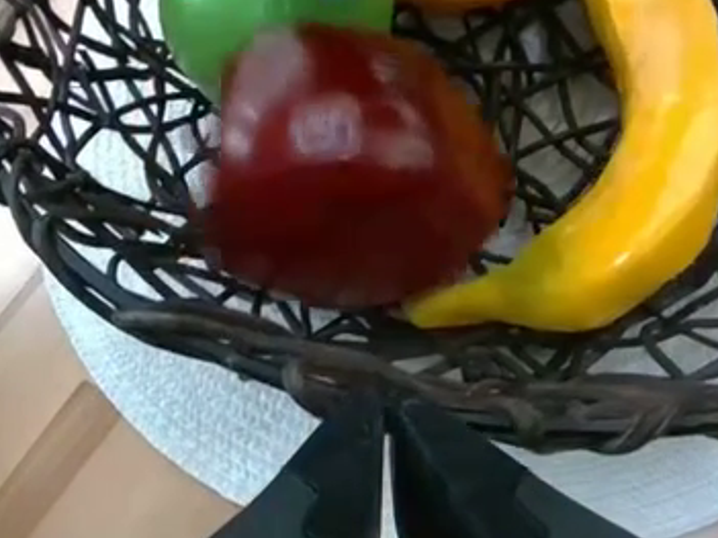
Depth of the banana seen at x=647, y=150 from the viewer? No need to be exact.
20 cm
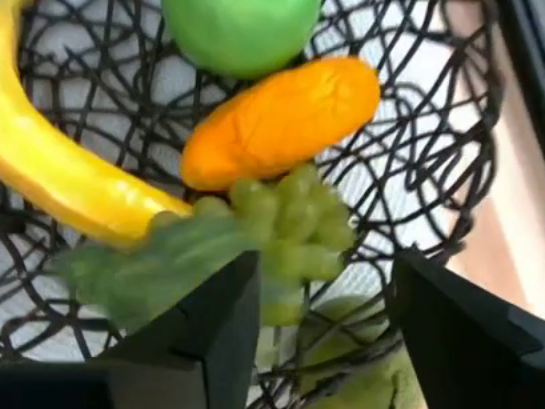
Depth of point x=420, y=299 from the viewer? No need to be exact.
9 cm
